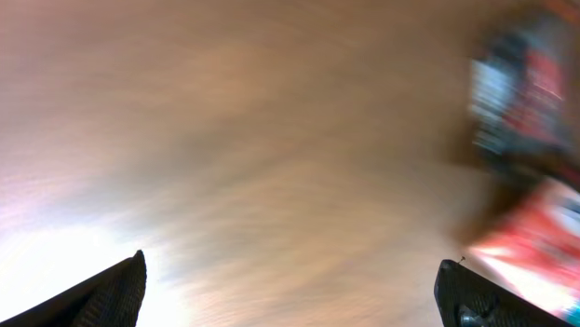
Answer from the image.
Which is at less depth: the surface at (513, 120) or the surface at (83, 312)?
a) the surface at (83, 312)
b) the surface at (513, 120)
Answer:
a
From where this photo was taken, how far away is the surface at (549, 20)?
a) 68 mm
b) 450 mm
c) 240 mm
d) 128 mm
Answer:
c
How far is the surface at (93, 222) from where the picture was taken?
a) 385 mm
b) 237 mm
c) 626 mm
Answer:
b
What distance is the surface at (473, 261) from the camera at?
a) 226 mm
b) 424 mm
Answer:
a
How far back from the lens is the surface at (72, 268)?
a) 136 mm
b) 235 mm
Answer:
b
